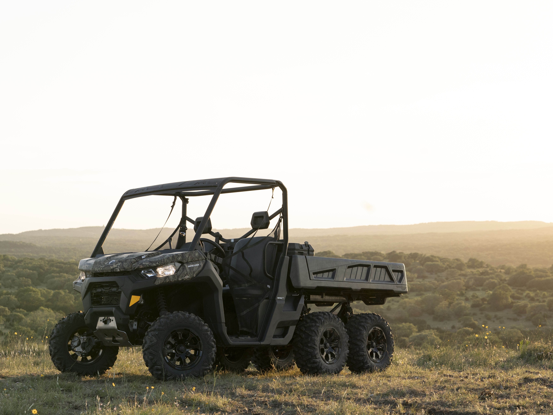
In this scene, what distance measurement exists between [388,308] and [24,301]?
66.2 ft

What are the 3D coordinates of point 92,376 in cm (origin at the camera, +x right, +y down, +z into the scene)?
(-245, 225, 850)

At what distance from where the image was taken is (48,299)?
3114cm

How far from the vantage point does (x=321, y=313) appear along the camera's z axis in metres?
9.32

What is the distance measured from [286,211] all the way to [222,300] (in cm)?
178

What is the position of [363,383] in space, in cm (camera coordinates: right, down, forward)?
(111, 225, 806)

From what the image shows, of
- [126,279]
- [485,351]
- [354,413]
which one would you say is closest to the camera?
[354,413]

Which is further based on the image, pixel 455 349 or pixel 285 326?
pixel 455 349

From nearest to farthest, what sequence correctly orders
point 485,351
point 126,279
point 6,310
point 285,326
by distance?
point 126,279, point 285,326, point 485,351, point 6,310

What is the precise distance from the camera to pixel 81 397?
6.80 meters

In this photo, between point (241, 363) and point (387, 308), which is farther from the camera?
point (387, 308)

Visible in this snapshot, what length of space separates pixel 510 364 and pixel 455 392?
3602mm

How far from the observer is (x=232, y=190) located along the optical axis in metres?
10.4

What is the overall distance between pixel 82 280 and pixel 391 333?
502 centimetres

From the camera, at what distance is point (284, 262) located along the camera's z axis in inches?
353

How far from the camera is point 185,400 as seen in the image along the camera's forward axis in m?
6.44

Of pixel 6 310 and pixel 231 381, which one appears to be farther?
pixel 6 310

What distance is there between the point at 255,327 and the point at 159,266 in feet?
6.29

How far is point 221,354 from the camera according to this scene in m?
9.44

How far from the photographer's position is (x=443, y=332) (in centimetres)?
3129

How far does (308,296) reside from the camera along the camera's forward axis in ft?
31.4

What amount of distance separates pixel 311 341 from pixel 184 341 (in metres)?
2.04

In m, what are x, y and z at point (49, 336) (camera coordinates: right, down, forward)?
(-3.96, 2.25, 11.13)
